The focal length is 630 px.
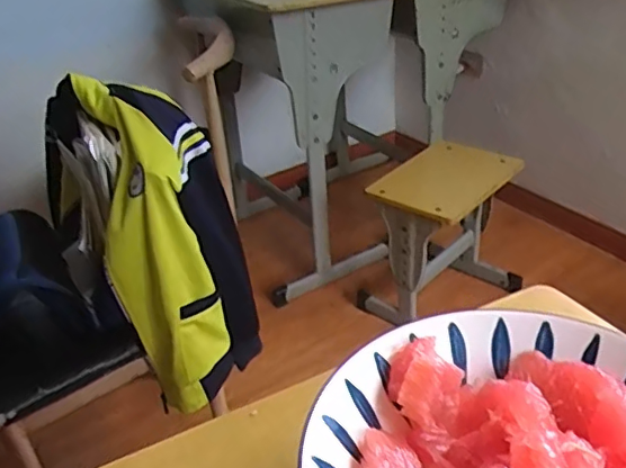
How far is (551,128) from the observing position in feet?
6.001

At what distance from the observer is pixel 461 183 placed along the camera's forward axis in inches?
55.86

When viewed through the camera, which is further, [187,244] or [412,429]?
[187,244]

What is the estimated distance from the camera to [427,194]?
1.384 metres

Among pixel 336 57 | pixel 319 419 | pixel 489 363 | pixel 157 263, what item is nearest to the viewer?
pixel 319 419

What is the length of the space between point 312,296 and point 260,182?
1.735 feet

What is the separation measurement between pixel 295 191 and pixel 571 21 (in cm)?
94.2

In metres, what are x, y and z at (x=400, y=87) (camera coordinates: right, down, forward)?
(0.300, -0.505, 2.162)

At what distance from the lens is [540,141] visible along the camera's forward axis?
1868 mm

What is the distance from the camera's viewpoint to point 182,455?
35.7cm

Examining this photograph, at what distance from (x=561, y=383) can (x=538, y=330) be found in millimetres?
36

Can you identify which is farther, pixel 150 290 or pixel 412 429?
pixel 150 290

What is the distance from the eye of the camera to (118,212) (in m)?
0.850

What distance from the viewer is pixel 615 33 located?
1.552m

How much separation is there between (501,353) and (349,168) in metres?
1.840

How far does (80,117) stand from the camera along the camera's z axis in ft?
3.119

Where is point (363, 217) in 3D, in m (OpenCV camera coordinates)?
(0.149, -0.049, 1.870)

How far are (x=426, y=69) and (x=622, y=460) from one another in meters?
1.419

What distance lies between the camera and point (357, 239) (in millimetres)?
1839

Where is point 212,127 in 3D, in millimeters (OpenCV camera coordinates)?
(-217, -229, 1352)

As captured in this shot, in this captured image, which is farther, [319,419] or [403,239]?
[403,239]

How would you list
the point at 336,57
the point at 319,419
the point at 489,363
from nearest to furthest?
the point at 319,419 < the point at 489,363 < the point at 336,57

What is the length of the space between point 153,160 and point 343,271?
92.6cm
